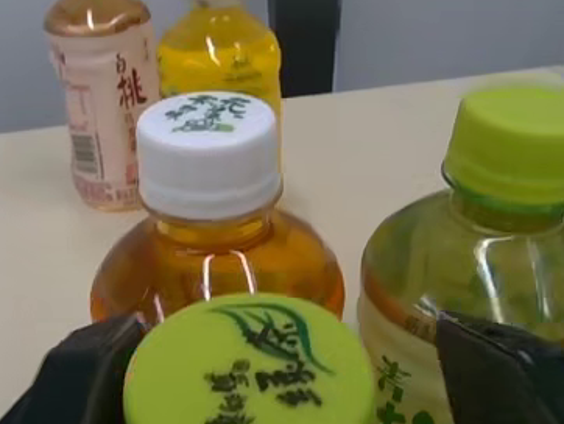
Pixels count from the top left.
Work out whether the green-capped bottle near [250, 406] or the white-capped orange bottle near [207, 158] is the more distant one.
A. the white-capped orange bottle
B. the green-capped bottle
A
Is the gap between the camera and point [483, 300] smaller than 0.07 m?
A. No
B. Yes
A
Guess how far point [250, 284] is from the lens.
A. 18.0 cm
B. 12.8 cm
B
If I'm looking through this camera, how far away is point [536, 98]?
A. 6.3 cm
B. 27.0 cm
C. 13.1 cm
C
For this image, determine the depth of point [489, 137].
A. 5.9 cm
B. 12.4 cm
B
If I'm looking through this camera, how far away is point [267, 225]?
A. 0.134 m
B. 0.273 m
A
